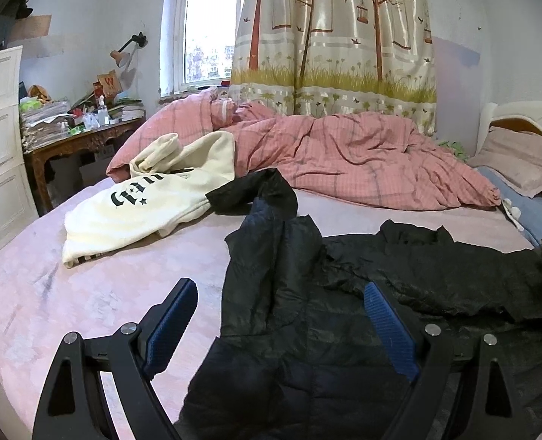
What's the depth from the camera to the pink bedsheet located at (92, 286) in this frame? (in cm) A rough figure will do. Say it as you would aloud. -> Twenty-eight centimetres
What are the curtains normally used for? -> Covering a window
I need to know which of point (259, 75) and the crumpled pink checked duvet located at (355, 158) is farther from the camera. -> Point (259, 75)
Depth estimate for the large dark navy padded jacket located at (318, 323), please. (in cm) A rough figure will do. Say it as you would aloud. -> Twenty-four centimetres
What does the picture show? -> A robot's black grippers reach over a bed with a dark padded jacket, a cream garment and a crumpled duvet on it, in a bedroom with a curtained window and a cluttered wooden table.
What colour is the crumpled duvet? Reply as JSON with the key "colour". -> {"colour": "pink"}
